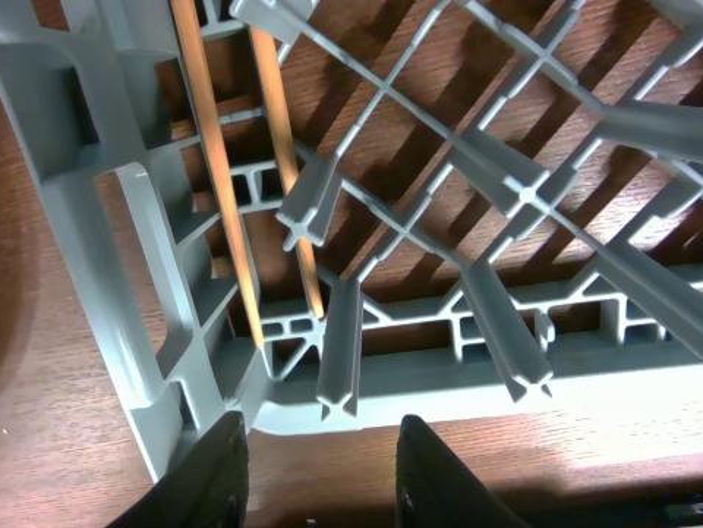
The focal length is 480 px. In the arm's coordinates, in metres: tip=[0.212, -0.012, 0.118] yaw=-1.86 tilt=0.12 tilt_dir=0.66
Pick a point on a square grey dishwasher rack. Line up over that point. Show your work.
Square grey dishwasher rack: at (511, 368)
Where the gripper would land: (343, 241)
Offset right in the picture ≈ 0.051 m
Offset up in the picture ≈ -0.006 m
Picture right, in the arm's axes = (cos(yaw), sin(yaw)) = (cos(-1.86), sin(-1.86)) = (-0.285, -0.958)
Picture up, in the arm's axes = (-sin(yaw), cos(yaw)) = (0.958, -0.285)
Move = offset right · picture right + offset up · picture up = 0.051 · (-0.285, -0.958) + (-0.006) · (0.958, -0.285) = (-0.020, -0.047) m
Target = tip + move = (0.212, -0.012) + (-0.020, -0.047) = (0.192, -0.059) m
Distance to move = √((-0.020)² + (-0.047)²) = 0.051 m
Lined up already (within 0.02 m)? 0.051 ≥ 0.02, so no
